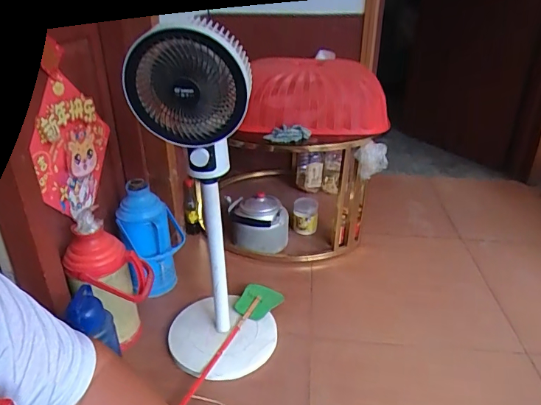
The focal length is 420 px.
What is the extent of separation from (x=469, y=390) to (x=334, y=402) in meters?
0.329

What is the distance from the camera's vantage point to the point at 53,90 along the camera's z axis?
3.114 feet

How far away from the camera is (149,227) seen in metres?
1.173

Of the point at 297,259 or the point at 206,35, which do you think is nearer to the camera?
the point at 206,35

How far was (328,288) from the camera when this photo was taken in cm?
132.6

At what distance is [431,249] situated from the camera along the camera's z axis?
1510 mm

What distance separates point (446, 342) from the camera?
45.99 inches

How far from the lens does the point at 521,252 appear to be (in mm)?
1563

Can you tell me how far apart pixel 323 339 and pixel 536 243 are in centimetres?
93.9

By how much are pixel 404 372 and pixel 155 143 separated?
938mm

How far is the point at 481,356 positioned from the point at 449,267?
14.85 inches

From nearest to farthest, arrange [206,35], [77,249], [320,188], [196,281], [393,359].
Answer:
[206,35] < [77,249] < [393,359] < [196,281] < [320,188]

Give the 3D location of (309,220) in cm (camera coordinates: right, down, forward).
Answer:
(14.3, 6.7, 154.1)

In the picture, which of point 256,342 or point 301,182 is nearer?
point 256,342

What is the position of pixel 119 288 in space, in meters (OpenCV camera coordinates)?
(-0.371, 0.210, 1.021)

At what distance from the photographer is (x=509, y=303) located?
1.532 metres

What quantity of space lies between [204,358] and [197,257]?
44.1 cm

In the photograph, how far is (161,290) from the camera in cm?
127.7

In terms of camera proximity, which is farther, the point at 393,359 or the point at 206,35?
the point at 393,359

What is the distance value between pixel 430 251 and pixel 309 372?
68.1 centimetres

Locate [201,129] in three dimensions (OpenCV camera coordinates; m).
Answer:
(-0.125, -0.133, 0.757)

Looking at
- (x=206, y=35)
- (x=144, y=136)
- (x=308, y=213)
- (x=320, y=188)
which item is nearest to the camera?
(x=206, y=35)

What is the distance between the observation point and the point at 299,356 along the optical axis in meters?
1.133
